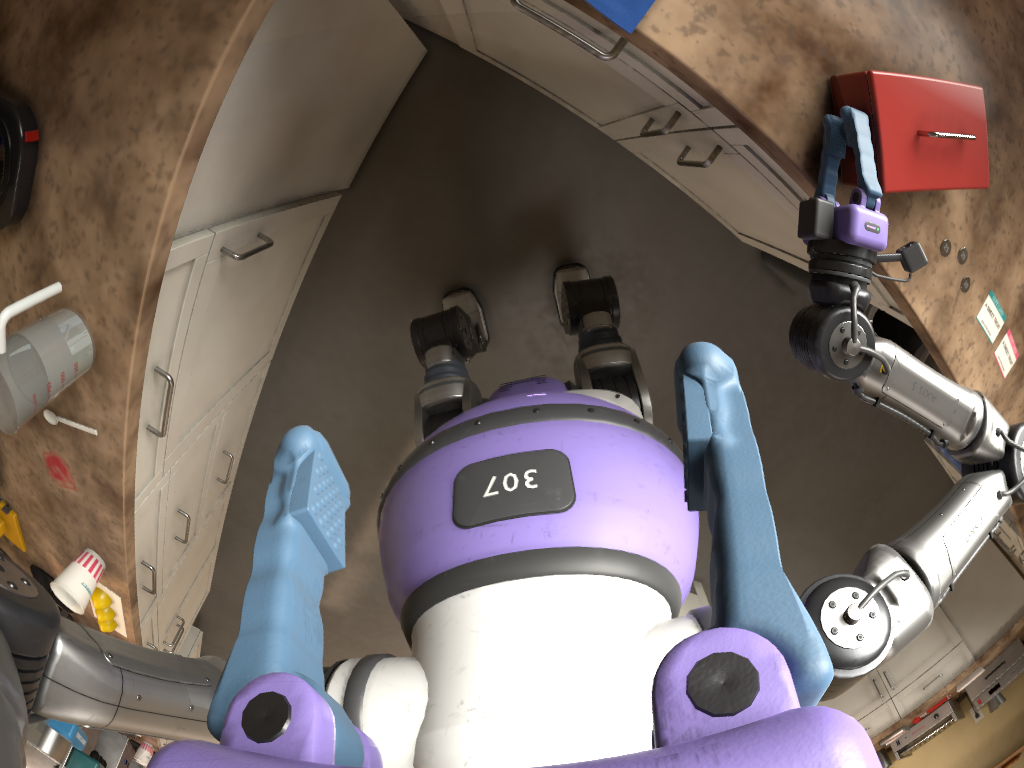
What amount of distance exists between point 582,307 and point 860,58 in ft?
2.38

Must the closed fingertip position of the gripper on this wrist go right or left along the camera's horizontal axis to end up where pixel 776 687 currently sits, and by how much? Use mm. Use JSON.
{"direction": "right", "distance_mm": 36}

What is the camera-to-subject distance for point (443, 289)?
4.523 ft

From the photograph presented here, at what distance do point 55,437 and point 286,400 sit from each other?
101.6cm

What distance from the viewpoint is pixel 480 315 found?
1.38 m

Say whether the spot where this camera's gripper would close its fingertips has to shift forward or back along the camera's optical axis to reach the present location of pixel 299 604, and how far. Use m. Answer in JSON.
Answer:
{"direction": "back", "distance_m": 0.053}

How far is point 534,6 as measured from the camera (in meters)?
0.47

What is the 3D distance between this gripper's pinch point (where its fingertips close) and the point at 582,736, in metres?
0.25

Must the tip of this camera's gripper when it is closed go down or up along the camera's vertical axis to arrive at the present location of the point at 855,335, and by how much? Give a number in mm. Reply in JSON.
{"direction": "up", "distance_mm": 53}

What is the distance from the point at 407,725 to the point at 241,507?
1874 millimetres

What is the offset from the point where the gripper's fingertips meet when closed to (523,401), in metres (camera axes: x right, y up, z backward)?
(0.017, -0.008, -0.424)

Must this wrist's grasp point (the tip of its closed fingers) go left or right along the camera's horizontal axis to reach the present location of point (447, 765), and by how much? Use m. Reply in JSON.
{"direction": "left", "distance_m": 0.042}

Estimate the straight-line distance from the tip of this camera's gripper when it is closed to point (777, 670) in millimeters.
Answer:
100

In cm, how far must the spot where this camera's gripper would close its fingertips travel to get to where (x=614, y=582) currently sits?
28.5

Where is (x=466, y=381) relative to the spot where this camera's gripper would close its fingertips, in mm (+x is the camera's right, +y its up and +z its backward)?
(-88, 17, -813)

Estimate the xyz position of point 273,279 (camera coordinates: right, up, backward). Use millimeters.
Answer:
(-564, 247, -1005)

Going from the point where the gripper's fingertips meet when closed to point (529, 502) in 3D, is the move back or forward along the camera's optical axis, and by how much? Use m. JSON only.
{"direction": "forward", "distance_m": 0.277}

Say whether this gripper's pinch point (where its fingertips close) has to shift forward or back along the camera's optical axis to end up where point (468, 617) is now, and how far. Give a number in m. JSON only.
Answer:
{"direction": "forward", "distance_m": 0.213}

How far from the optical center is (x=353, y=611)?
2.09 m

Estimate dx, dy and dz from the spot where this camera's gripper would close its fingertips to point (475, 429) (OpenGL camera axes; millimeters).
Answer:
(-36, -37, -378)
